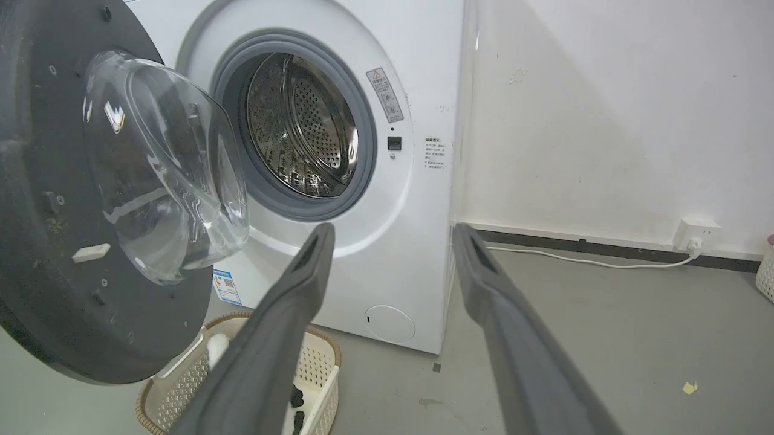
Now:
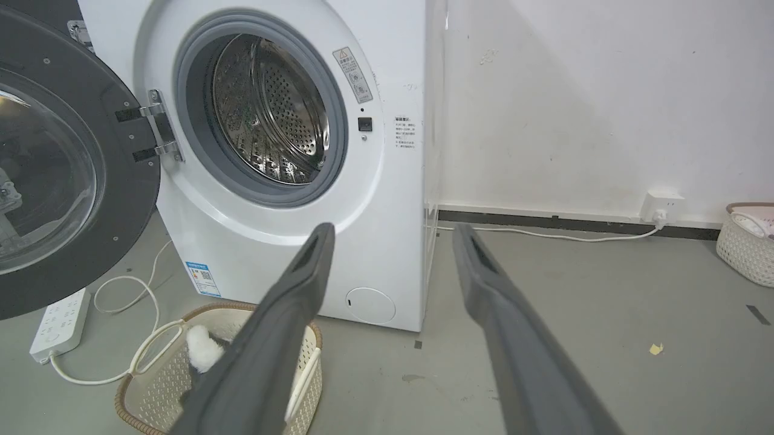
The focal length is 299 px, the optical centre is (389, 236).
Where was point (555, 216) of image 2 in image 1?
[582, 240]
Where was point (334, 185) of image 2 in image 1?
[360, 200]
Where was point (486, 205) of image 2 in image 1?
[510, 224]
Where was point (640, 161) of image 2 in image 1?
[675, 186]
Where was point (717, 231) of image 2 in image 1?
[757, 263]
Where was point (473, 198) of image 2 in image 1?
[497, 217]
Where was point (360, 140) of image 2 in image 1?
[389, 158]
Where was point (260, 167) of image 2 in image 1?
[286, 178]
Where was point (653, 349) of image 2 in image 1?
[686, 387]
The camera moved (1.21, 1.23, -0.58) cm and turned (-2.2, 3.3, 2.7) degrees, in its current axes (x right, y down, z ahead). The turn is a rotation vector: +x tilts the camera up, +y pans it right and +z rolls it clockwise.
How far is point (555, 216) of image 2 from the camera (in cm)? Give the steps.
Match in image 1: (582, 240)
Lens distortion: small
With the camera's turn undone = (582, 240) rotated by (2.2, -3.3, -2.7) degrees = (558, 220)
Parallax in y = 220 - 216 = 4 px, too small to triangulate
Depth ≈ 100.3 cm
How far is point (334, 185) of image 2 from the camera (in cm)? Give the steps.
Match in image 1: (360, 200)
Lens distortion: small
With the camera's turn undone = (360, 200) rotated by (2.2, -3.3, -2.7) degrees = (340, 190)
Parallax in x = 340 - 334 = 6 px, too small to triangulate
Depth ≈ 55.3 cm
